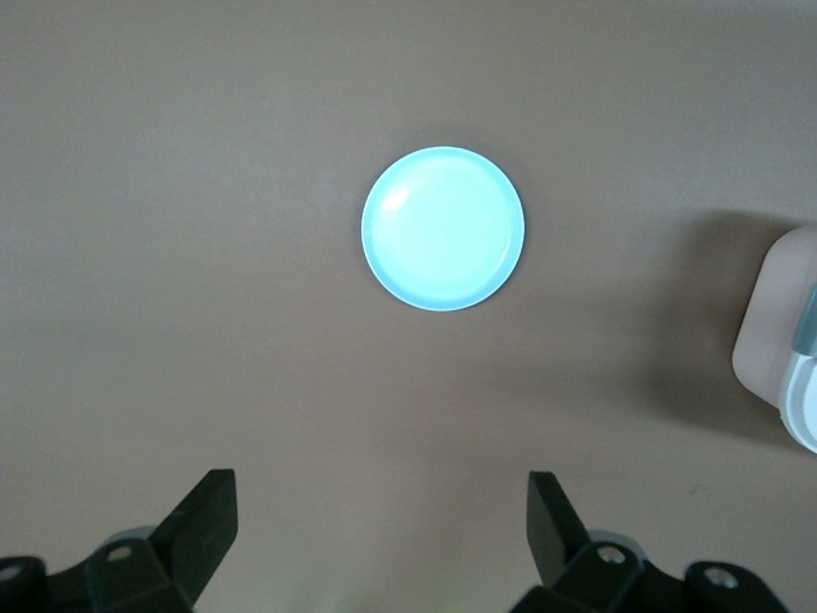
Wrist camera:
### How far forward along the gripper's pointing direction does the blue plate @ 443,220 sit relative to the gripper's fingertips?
42.3 cm

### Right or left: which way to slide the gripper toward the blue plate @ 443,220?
right

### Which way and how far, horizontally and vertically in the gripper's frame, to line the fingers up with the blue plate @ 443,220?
right 4.5 cm / up 13.2 cm

